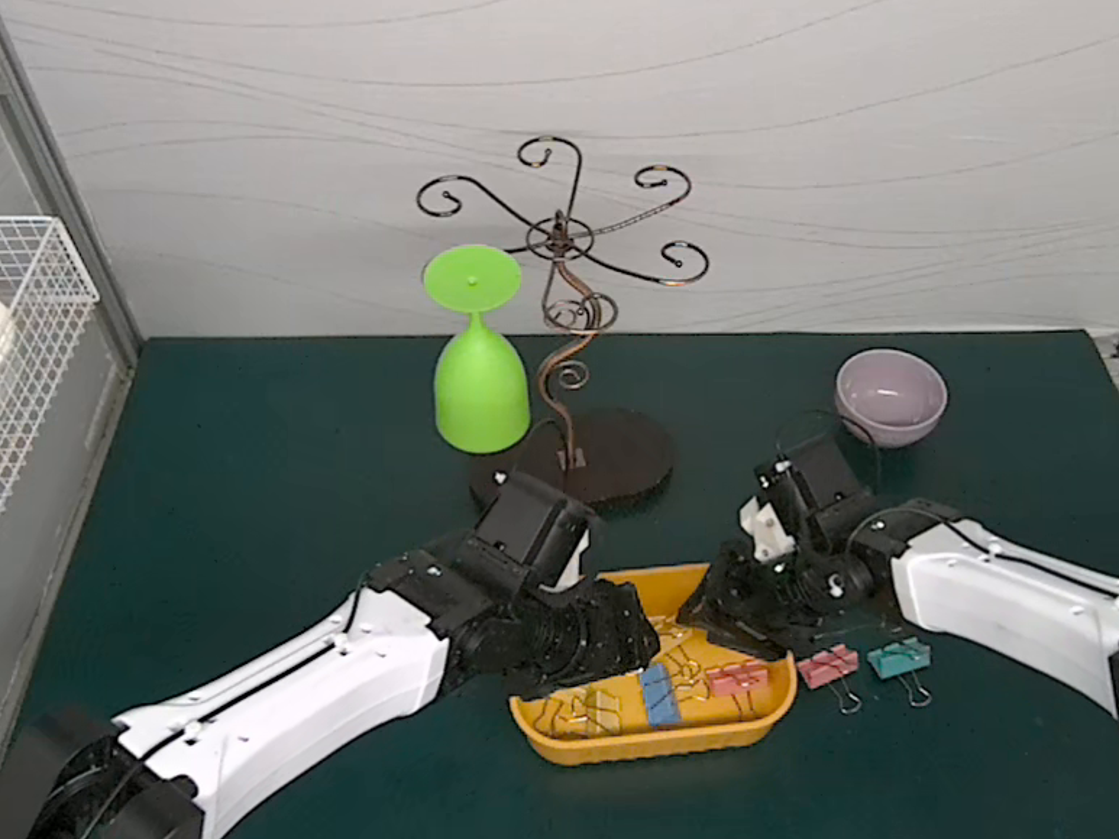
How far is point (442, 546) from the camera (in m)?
0.69
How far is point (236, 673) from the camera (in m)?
0.52
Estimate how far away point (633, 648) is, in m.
0.77
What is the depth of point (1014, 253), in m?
1.18
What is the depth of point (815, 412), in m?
1.17
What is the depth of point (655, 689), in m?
0.94
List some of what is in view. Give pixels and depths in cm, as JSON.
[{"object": "green plastic goblet", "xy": [482, 398], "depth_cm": 88.5}, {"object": "bronze wire cup stand", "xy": [576, 304], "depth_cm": 94.8}]
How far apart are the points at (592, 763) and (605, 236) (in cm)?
44.7
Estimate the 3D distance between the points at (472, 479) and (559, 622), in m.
0.40
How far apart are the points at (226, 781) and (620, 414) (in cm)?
73.7
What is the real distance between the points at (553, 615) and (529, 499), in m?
0.10
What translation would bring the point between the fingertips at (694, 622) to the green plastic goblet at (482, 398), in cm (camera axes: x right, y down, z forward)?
-18.1, -19.5, -4.6
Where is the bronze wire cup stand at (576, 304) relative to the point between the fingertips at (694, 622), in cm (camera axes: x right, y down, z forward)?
-10.3, -28.2, 1.6
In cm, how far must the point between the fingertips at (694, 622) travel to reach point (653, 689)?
7.2
